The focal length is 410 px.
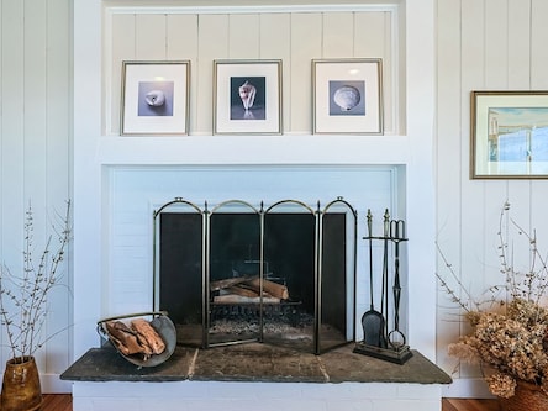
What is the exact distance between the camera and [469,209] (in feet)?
8.04

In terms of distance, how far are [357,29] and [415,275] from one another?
4.60 feet

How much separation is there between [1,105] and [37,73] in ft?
0.90

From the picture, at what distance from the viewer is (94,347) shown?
2127 millimetres

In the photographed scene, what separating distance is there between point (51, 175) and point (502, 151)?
100 inches

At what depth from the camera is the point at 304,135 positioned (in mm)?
2301

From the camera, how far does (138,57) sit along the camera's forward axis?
2.28 meters

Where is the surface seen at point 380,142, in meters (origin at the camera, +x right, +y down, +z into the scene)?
(0.56, -0.33, 2.25)

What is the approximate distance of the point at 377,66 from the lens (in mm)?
2359

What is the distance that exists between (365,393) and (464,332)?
2.79 feet

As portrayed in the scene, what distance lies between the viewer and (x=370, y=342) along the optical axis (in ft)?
7.29

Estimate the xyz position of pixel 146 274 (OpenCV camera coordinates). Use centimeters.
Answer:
(-74, 40, 230)

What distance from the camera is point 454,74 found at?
2.44 m

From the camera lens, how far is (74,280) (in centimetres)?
213

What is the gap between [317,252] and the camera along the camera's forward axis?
216 centimetres

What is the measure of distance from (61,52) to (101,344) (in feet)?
5.38

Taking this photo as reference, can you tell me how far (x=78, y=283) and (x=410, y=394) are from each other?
5.69ft

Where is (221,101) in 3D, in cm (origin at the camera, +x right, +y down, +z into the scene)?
(-30, -58, 228)
